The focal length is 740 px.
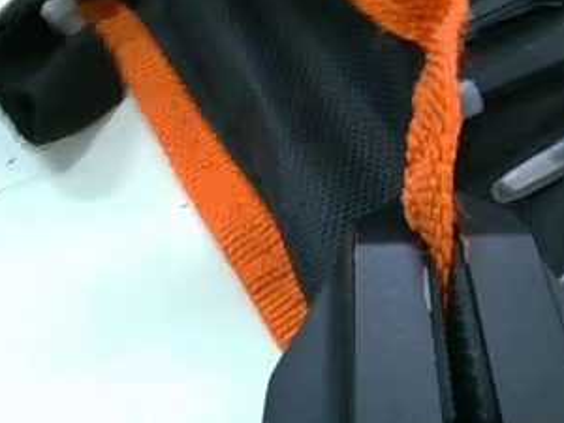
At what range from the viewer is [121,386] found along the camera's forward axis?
0.11 meters

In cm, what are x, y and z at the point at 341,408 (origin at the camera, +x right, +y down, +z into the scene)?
(0.5, 1.6, 6.3)

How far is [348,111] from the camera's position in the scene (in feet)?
0.39

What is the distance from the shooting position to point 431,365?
64mm

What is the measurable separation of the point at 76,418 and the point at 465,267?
0.07 metres

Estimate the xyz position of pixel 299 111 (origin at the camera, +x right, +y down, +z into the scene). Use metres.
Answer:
(0.003, -0.017, 0.124)

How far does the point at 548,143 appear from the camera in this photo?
0.11 meters

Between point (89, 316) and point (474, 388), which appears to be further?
point (89, 316)

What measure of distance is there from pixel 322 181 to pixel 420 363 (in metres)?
0.05

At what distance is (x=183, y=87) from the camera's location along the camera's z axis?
0.14 meters

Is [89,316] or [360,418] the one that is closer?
[360,418]

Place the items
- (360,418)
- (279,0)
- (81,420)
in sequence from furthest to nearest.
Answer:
(279,0)
(81,420)
(360,418)

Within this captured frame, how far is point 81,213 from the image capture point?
5.10 inches

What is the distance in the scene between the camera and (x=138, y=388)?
0.363 ft

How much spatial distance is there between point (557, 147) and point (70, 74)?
3.48 inches

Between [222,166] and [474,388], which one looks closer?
[474,388]

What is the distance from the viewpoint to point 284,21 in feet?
0.44

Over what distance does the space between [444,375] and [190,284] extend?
0.204 ft

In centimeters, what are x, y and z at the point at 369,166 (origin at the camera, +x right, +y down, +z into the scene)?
(1.3, -0.7, 11.2)

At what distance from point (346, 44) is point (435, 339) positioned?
0.07 m

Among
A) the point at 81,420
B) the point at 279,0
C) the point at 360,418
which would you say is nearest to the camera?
the point at 360,418

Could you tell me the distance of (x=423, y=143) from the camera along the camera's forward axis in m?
0.10
